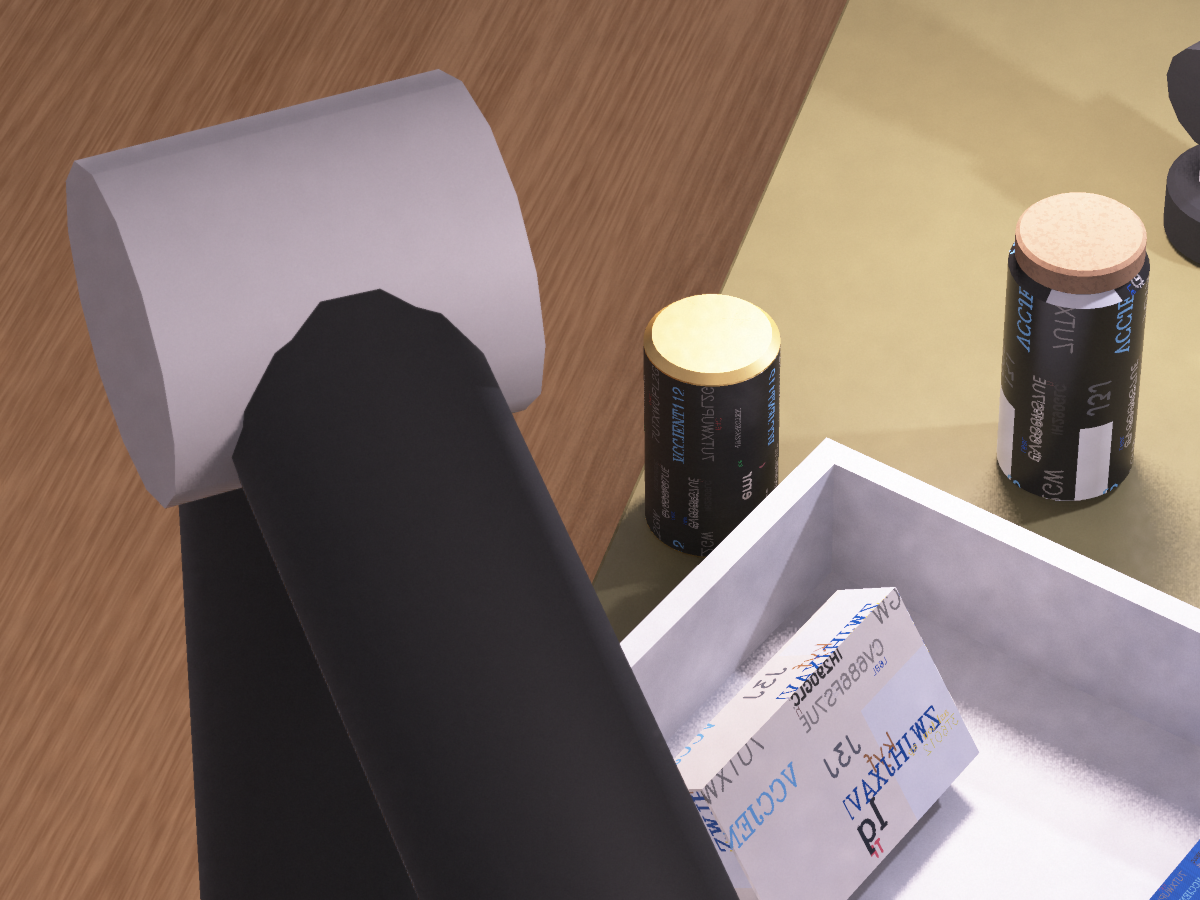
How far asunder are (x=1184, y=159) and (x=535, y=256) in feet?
3.925

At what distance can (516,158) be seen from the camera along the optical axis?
3677mm

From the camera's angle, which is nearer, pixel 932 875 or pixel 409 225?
pixel 409 225

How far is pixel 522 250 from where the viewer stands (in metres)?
1.257

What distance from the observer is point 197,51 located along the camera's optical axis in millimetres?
3786

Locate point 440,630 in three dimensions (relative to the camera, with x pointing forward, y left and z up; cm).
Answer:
(119.1, 4.1, -4.7)

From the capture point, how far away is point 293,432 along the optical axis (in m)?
1.231

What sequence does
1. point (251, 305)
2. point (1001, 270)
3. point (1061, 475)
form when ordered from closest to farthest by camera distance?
point (251, 305)
point (1061, 475)
point (1001, 270)

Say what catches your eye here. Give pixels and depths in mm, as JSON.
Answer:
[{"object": "can", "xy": [709, 418], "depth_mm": 2207}, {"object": "jar", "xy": [1072, 346], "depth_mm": 2225}]

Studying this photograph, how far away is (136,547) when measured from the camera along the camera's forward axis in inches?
131.87

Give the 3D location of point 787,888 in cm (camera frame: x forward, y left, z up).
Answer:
(205.2, -8.3, -19.5)

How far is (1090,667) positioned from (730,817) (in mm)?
242

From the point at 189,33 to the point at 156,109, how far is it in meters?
0.103

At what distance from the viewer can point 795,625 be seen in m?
2.235

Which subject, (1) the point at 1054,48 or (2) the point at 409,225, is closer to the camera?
(2) the point at 409,225

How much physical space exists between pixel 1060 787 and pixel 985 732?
0.049m

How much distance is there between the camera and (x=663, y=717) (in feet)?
7.104

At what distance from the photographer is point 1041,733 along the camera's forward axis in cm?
217.9
